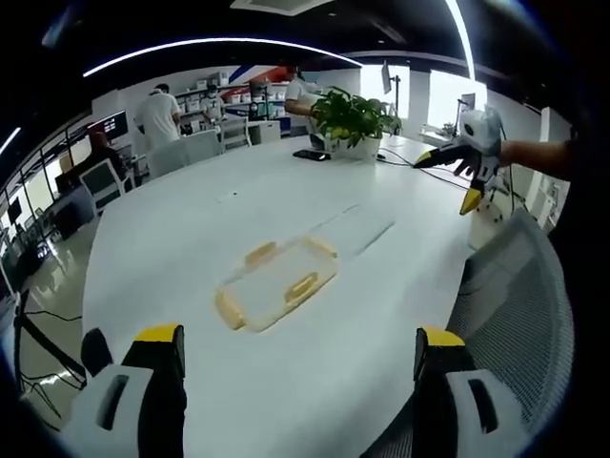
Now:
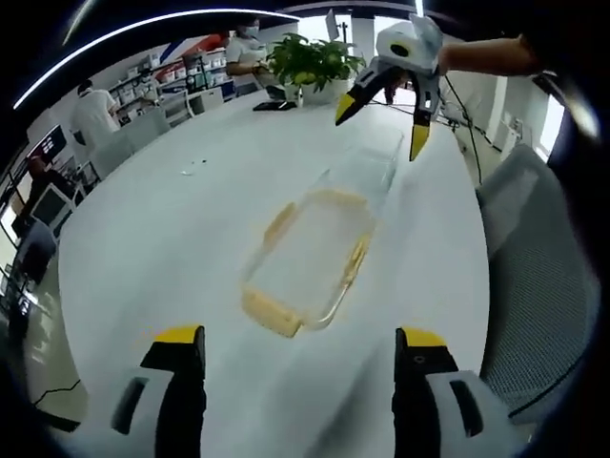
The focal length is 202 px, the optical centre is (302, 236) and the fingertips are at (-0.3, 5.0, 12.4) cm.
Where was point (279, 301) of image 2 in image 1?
[238, 305]
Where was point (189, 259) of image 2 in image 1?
[195, 261]
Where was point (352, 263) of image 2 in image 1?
[293, 294]
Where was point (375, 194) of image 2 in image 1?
[347, 250]
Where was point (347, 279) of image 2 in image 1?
[288, 304]
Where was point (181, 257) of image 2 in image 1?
[190, 259]
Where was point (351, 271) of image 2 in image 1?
[293, 299]
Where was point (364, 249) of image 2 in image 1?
[313, 287]
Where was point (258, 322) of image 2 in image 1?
[219, 314]
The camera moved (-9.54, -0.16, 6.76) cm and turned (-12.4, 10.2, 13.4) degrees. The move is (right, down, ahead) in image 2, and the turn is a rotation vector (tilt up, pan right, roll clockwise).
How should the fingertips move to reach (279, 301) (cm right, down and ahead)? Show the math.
In image 1: (238, 305)
Lens distortion: small
Corrected for the turn = (238, 305) rotated by (12.4, -10.2, -13.4) degrees = (214, 279)
Shift in x = 214 - 279 = -65 px
Pixels from centre = 214 - 302 = -88 px
Depth = (focal length * move right - pixels from centre * move ahead) / shift = (202 * (-9.54) - (-88) * 6.76) / (-65) = (-1927.08 - (-594.88)) / (-65) = -1332.2 / (-65) = 20.5 cm
Right of the camera ≈ -2.4 cm
Down from the camera ≈ 7.0 cm
From the fingertips = (right, down, depth) - fingertips = (-2.4, 7.0, 20.5) - (-0.3, 5.0, 12.4) = (-2.1, 2.0, 8.1) cm
If I closed now, would that point be between the fingertips? no
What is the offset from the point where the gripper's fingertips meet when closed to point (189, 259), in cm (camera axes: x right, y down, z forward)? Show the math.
In image 1: (195, 261)
Lens distortion: large, but it mostly cancels out here
Corrected for the turn = (195, 261) rotated by (12.4, -10.2, -13.4) degrees = (151, 249)
Shift in x = 151 - 189 = -38 px
Pixels from centre = 151 - 302 = -151 px
Depth = (focal length * move right - pixels from centre * move ahead) / shift = (202 * (-9.54) - (-151) * 6.76) / (-38) = (-1927.08 - (-1020.76)) / (-38) = -906.32 / (-38) = 23.9 cm
Right of the camera ≈ -15.1 cm
Down from the camera ≈ 3.0 cm
From the fingertips = (right, down, depth) - fingertips = (-15.1, 3.0, 23.9) - (-0.3, 5.0, 12.4) = (-14.8, -2.0, 11.5) cm
If I closed now, would that point be between the fingertips? no
